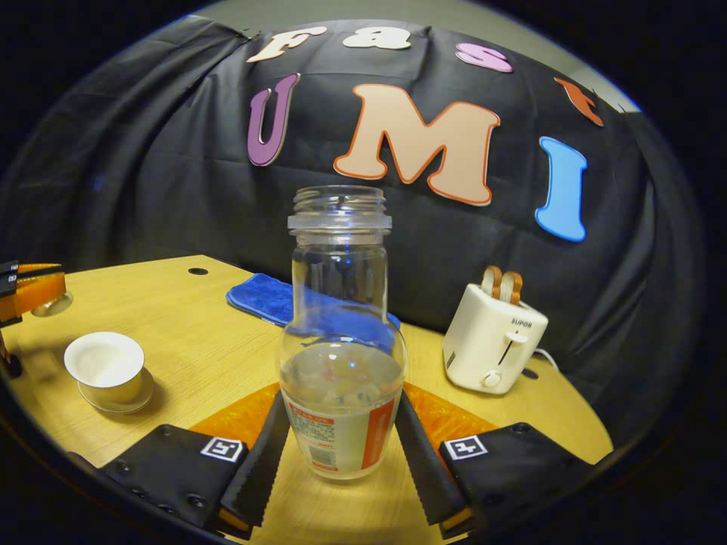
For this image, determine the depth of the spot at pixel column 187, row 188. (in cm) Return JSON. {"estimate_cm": 62.9}
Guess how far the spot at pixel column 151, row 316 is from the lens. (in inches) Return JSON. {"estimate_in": 11.3}
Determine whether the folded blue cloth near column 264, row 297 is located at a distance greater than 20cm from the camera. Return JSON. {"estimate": true}
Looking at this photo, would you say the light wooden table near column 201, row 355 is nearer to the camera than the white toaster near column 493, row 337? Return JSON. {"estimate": true}
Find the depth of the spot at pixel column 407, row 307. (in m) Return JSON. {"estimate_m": 0.568}
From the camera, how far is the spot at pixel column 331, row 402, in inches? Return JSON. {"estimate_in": 2.9}
